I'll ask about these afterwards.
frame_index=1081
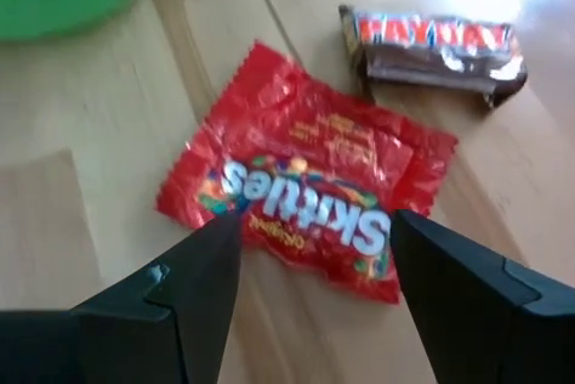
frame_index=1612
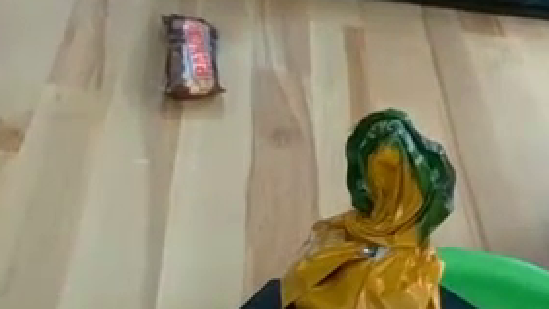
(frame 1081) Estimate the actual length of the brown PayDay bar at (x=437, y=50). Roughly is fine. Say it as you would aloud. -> Six centimetres.
